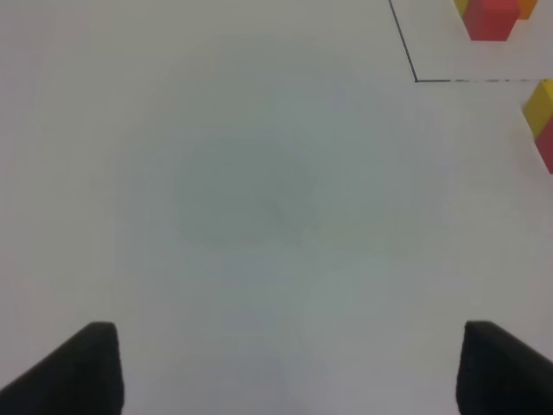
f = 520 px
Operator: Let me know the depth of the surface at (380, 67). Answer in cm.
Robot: 51.4 centimeters
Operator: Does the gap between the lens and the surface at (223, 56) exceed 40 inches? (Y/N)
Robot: N
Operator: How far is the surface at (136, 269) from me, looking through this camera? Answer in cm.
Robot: 36.9 centimeters
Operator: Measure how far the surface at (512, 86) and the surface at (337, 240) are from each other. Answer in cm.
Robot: 25.8 centimeters
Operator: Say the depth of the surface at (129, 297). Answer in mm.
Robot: 356 millimeters
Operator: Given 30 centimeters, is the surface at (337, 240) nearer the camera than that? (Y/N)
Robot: N
